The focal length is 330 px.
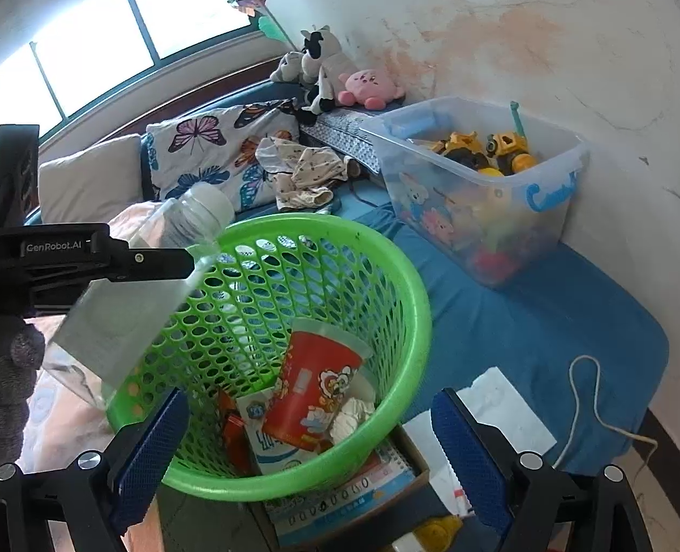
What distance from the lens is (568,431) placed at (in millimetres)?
365

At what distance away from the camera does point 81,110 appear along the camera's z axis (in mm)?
1416

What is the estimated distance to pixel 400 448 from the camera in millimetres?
375

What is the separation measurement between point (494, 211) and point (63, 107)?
2348 millimetres

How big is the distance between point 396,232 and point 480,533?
2.124ft

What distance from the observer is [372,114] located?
3.133 feet

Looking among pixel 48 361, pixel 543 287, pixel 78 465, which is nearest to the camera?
pixel 78 465

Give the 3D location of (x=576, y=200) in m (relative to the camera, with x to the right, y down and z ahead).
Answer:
(0.500, -0.168, 0.559)

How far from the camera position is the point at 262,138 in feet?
3.697

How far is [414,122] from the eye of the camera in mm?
773

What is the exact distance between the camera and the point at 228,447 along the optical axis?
0.304 metres

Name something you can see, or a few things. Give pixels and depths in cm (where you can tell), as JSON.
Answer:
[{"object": "red paper cup", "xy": [313, 383], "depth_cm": 30.0}, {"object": "bottle", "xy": [145, 287]}, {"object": "blue sheet", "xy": [522, 331], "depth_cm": 51.5}, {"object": "basket", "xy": [416, 331], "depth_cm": 21.7}, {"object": "clear toy bin", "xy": [485, 190]}, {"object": "white box", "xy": [502, 417], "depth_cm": 41.8}]

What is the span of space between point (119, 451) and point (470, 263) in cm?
63.7

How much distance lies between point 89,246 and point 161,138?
119.7 cm

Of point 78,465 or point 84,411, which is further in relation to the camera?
point 84,411

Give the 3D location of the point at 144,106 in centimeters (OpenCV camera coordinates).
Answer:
(-109.8, -101.6, 151.0)

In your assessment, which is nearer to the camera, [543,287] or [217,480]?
[217,480]

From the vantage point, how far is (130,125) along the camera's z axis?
1.289 m
